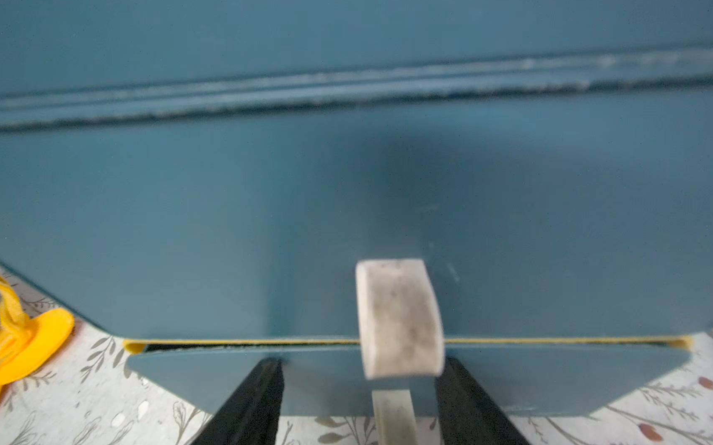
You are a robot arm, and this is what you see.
In camera coordinates, pixel (88, 386) has a depth of 16.6 centimetres.
From the viewpoint of this photo, pixel (36, 360) is 17.1 centimetres away.
Of pixel (213, 387) and pixel (183, 261), the one nearer the lens is pixel (183, 261).
Measured in 3D, the distance from pixel (520, 291) to pixel (213, 387) is 11.6 centimetres.
The Euclidean distance from pixel (183, 261) to pixel (32, 266) measures 3.8 centimetres.
From where the picture was taken, pixel (32, 266) is about 6.7 centimetres away.
